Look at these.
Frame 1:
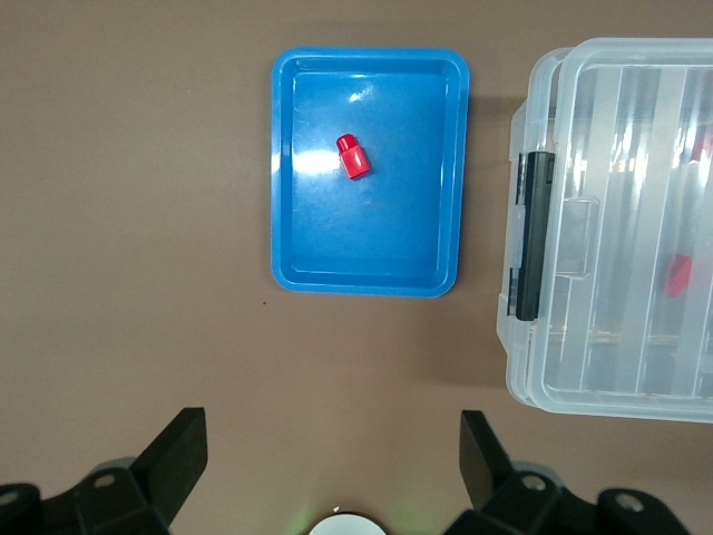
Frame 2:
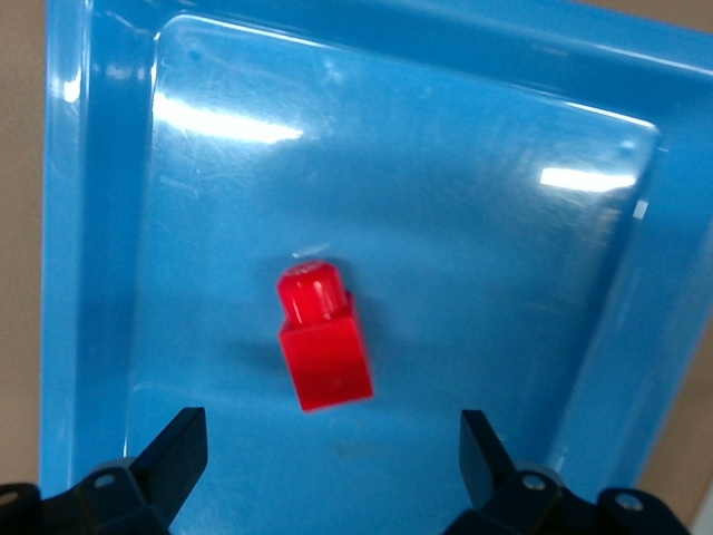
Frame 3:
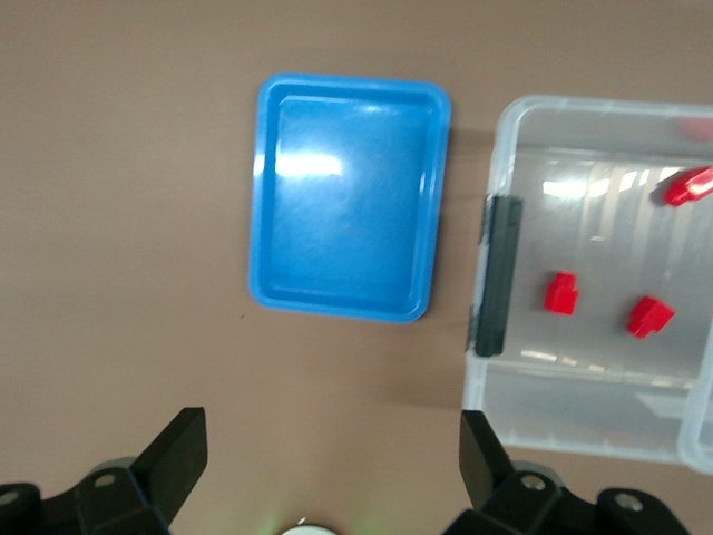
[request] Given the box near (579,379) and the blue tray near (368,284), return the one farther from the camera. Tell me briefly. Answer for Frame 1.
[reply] The blue tray sits farther back.
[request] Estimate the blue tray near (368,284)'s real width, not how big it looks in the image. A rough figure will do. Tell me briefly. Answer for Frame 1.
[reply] I'd estimate 0.26 m.
